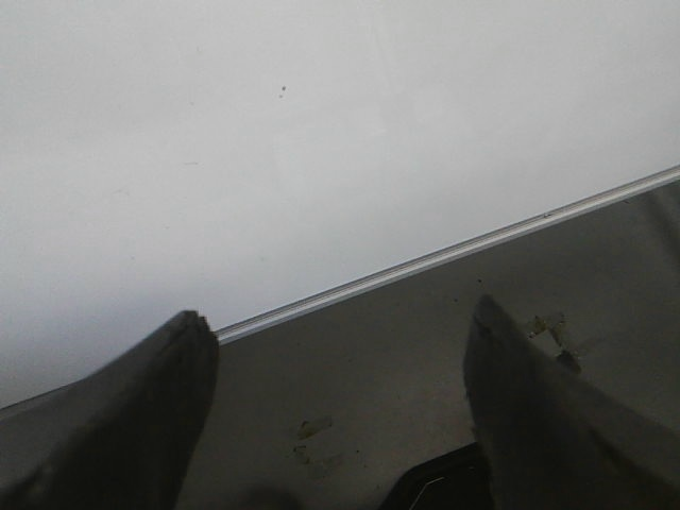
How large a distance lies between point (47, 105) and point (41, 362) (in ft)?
0.690

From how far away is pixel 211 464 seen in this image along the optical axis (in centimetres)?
101.7

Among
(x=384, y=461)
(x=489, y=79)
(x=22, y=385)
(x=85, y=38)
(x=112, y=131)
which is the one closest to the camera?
(x=85, y=38)

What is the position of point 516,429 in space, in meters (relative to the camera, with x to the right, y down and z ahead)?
(0.031, 0.035, 0.093)

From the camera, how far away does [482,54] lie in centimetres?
34.5

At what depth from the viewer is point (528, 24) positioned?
34.0 centimetres

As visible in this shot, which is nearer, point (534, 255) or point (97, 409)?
point (97, 409)

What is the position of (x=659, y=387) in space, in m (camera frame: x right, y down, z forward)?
(0.640, 0.314, 1.056)

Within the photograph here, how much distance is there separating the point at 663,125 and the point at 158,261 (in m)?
0.414

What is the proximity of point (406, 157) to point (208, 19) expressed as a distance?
0.165 m

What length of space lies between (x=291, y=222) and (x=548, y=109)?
0.681 feet

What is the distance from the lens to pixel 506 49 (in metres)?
0.347

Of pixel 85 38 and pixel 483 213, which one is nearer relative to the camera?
pixel 85 38

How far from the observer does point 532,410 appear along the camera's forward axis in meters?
0.086

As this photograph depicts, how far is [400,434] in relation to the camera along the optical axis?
103.1 centimetres

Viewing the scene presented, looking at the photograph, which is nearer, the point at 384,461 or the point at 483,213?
the point at 483,213

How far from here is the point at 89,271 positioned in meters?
0.354

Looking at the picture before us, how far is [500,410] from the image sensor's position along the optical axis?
0.325ft

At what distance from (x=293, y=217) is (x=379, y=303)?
0.768 m

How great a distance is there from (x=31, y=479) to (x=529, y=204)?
1.438 feet

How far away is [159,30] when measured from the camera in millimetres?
275

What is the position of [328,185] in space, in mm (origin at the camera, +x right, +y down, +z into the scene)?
(-9, -33, 372)

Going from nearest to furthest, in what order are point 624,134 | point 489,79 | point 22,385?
point 489,79
point 22,385
point 624,134
